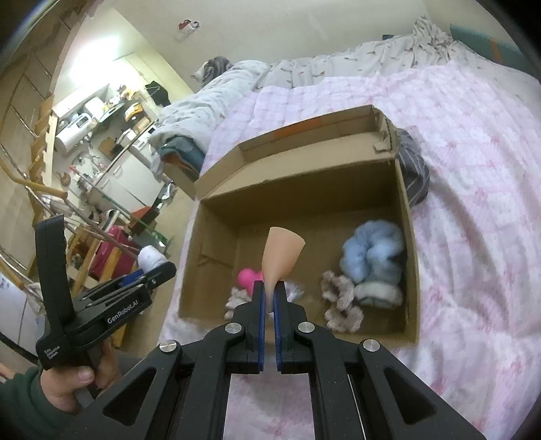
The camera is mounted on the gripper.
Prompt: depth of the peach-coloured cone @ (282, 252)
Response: ~5.1 inches

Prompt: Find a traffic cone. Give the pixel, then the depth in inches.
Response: I'd need a view that shows the traffic cone, and this one doesn't.

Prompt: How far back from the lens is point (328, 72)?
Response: ~26.9 inches

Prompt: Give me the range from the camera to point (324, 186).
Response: ~9.7 inches

